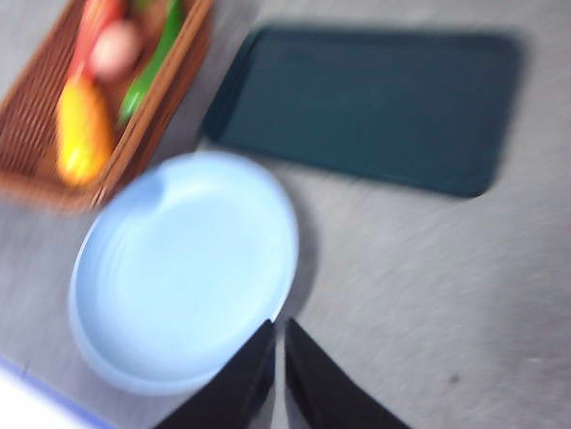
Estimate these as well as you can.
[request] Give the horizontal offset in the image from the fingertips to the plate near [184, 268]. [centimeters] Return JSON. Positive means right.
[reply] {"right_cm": -8.0}
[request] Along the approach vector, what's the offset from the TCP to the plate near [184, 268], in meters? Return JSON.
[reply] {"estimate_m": 0.228}
